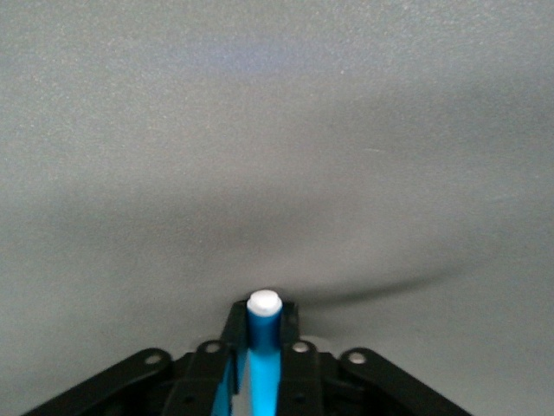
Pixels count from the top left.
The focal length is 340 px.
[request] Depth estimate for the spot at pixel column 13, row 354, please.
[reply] It's roughly 16.2 centimeters from the lens.
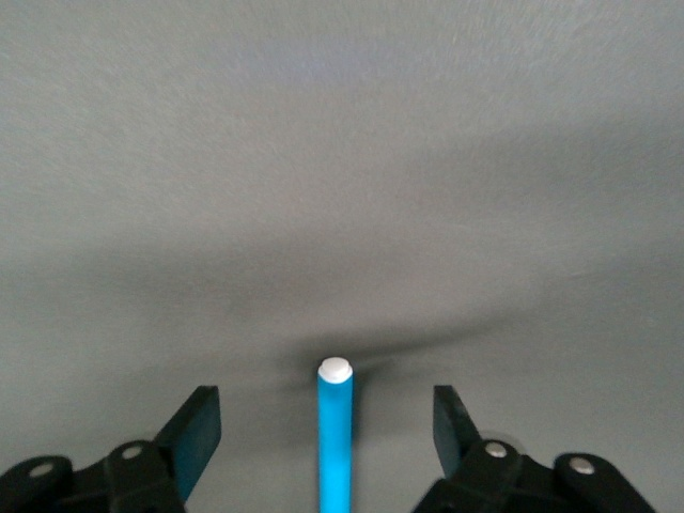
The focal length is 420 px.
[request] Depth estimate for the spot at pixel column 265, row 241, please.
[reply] It's roughly 17.5 centimeters from the lens.
